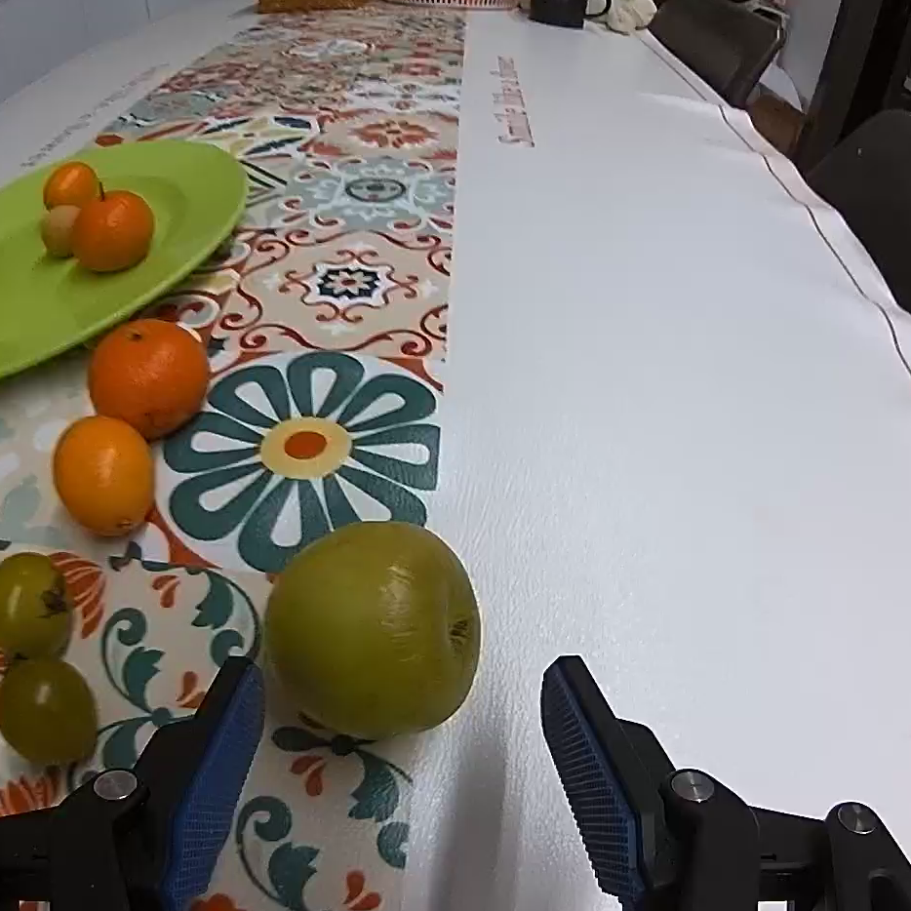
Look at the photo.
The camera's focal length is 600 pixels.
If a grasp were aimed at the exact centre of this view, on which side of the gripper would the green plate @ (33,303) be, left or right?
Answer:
left
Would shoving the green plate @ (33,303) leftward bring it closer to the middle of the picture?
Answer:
no
